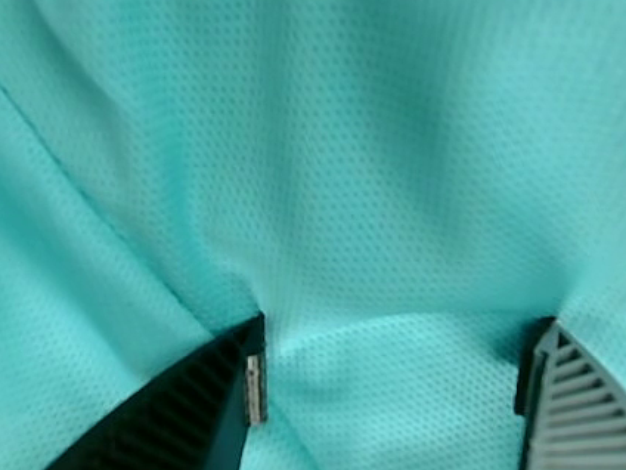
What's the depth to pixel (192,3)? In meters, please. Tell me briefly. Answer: Pixel (192,3) appears at a camera distance of 0.101m.
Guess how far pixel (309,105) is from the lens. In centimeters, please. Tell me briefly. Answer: The range from the camera to pixel (309,105) is 10.4cm.
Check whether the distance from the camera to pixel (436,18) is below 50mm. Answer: No
